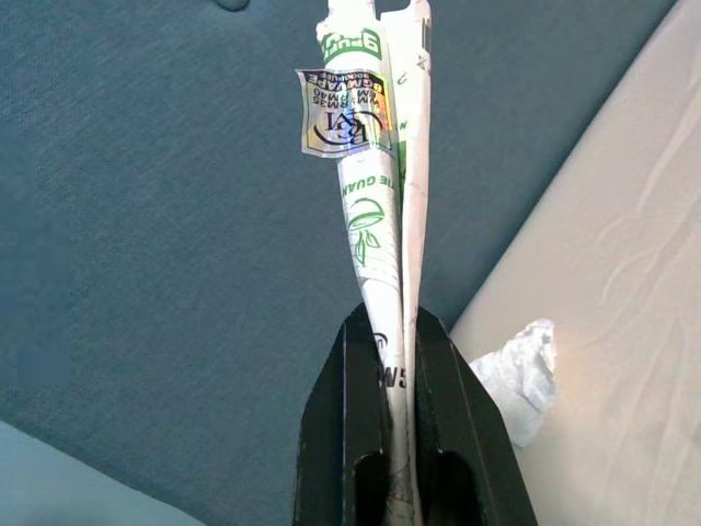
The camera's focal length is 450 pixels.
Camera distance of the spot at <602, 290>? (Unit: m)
0.308
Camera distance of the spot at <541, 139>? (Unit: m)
0.432
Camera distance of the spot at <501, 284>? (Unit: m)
0.377
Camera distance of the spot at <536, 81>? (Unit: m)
0.418
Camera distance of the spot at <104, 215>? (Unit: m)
0.231
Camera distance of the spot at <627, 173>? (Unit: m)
0.371
